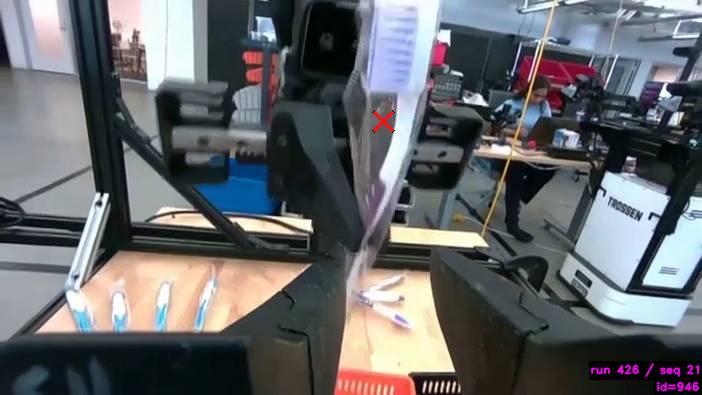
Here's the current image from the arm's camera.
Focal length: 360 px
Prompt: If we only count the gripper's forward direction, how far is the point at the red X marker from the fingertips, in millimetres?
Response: 24

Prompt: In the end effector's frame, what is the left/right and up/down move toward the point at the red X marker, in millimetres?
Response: left 0; up 38

